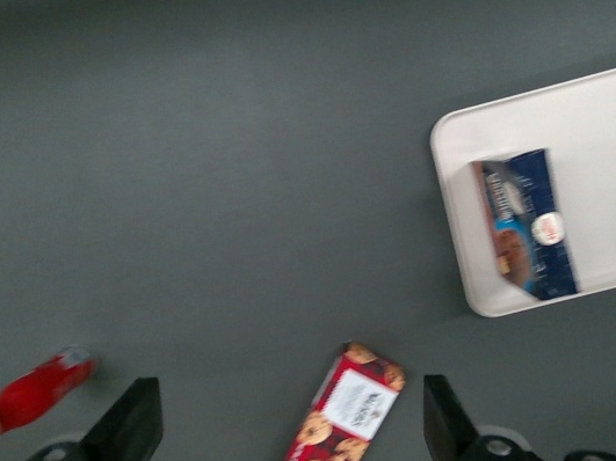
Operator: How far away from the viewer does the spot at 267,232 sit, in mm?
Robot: ~481 millimetres.
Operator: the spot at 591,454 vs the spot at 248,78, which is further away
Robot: The spot at 248,78.
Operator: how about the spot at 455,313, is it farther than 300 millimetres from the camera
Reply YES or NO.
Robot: YES.
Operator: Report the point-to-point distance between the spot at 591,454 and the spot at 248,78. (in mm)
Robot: ~434 millimetres.
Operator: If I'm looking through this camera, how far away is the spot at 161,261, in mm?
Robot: ~486 millimetres.
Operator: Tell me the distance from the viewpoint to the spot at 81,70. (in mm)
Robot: ~462 millimetres.
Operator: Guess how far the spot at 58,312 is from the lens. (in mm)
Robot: ~497 millimetres.
